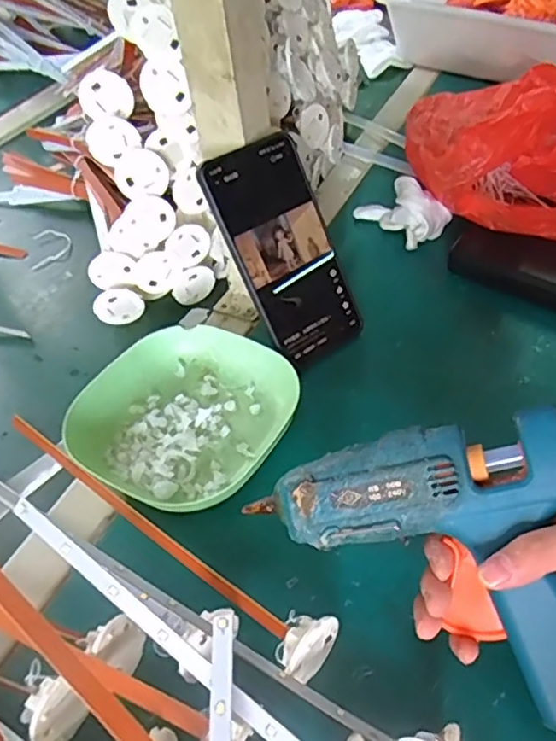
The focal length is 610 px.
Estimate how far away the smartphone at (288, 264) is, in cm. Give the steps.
Edge pixels: (240, 147), (326, 354)
True span across the view ≈ 16.7 cm
Span in the image = √((326 - 240)² + (354 - 147)²) = 224 px
Depth = focal length · true span / span in the image = 610 · 16.7 / 224 = 45.5 cm
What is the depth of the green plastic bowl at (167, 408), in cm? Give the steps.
Edge pixels: (242, 336), (118, 491)
True span across the view ≈ 14.1 cm
Span in the image = √((242 - 118)² + (491 - 336)²) = 198 px
Depth = focal length · true span / span in the image = 610 · 14.1 / 198 = 43.4 cm
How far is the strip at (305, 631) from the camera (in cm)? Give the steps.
Edge pixels: (11, 423), (338, 631)
True span across the view ≈ 23.5 cm
Span in the image = √((338 - 11)² + (631 - 423)²) = 388 px
Depth = focal length · true span / span in the image = 610 · 23.5 / 388 = 36.9 cm
